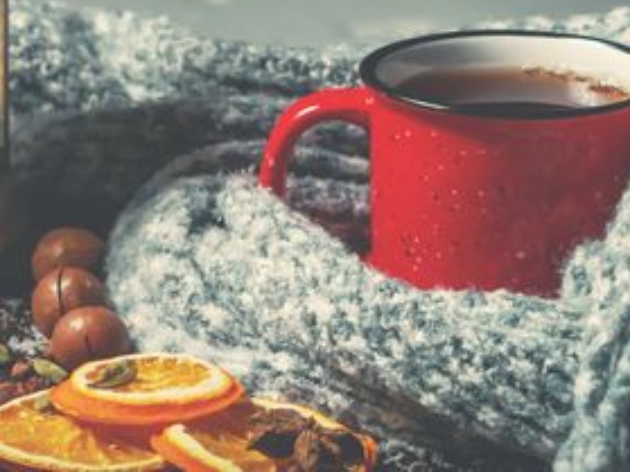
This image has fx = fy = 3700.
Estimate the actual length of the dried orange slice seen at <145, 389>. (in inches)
2.2 in
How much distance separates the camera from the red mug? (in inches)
43.7 in
